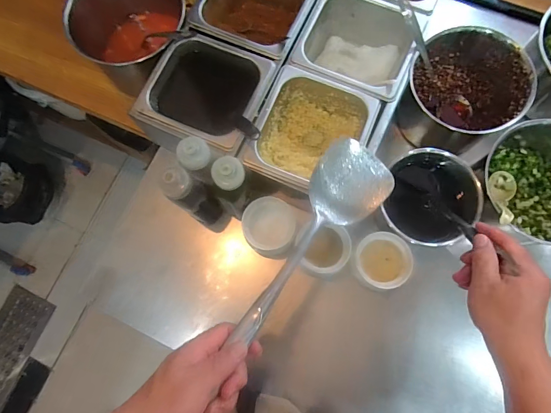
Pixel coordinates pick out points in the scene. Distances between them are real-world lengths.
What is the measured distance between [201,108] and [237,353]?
42.6cm

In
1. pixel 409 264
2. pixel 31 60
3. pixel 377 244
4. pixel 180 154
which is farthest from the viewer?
pixel 31 60

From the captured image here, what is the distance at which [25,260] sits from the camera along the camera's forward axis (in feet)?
4.820

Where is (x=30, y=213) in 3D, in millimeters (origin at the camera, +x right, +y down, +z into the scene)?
(-912, 26, 1323)

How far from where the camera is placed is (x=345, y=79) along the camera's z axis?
1.773 ft

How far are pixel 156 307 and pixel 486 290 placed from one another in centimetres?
47.4

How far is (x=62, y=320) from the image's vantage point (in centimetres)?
141.6

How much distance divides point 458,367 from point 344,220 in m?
0.321

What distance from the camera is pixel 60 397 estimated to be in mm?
1403

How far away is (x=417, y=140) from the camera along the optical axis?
625mm

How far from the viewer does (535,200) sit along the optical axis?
573mm

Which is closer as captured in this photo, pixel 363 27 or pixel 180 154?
pixel 180 154

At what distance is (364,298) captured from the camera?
0.579 meters

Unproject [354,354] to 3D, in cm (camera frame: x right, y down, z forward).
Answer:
(12.7, 23.7, 56.9)

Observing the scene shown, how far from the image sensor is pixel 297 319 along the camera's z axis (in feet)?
1.930

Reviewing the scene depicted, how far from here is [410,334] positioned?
0.565 m

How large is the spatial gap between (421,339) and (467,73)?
0.458 meters

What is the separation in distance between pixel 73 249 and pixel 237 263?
1193mm

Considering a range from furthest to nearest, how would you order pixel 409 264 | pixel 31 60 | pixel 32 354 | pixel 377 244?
pixel 32 354, pixel 31 60, pixel 377 244, pixel 409 264

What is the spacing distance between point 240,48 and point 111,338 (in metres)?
1.378

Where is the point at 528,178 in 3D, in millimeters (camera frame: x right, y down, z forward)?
(413, -45, 578)

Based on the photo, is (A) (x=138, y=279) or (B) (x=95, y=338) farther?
(B) (x=95, y=338)

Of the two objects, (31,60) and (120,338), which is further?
(120,338)
